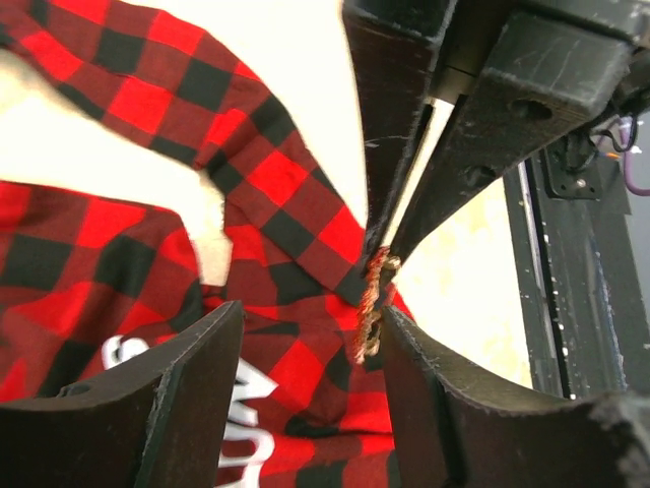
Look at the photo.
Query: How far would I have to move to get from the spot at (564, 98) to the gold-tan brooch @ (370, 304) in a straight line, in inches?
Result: approximately 3.6in
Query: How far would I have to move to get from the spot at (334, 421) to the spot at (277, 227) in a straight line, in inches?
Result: approximately 6.1in
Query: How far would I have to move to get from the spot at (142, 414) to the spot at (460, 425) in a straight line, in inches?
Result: approximately 2.1in
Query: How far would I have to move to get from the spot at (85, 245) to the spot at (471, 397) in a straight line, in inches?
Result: approximately 11.8in
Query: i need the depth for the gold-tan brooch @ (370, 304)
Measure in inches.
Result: approximately 5.7in
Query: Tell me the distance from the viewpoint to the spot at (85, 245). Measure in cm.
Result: approximately 28.6cm
